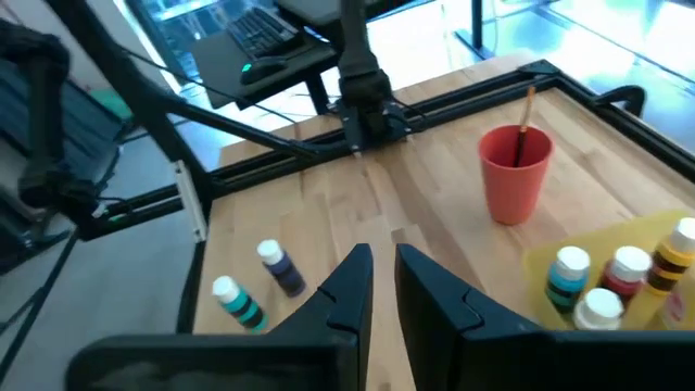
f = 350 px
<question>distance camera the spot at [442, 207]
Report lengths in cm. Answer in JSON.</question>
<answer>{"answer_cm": 55}</answer>
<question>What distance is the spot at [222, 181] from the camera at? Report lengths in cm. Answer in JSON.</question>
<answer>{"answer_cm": 71}</answer>
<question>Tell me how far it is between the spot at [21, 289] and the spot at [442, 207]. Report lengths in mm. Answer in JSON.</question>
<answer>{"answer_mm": 2574}</answer>
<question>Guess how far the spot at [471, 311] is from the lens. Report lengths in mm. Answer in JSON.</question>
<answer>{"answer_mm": 63}</answer>
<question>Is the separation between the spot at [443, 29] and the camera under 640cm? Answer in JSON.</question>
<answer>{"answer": true}</answer>
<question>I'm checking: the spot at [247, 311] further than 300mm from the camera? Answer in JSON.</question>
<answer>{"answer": true}</answer>
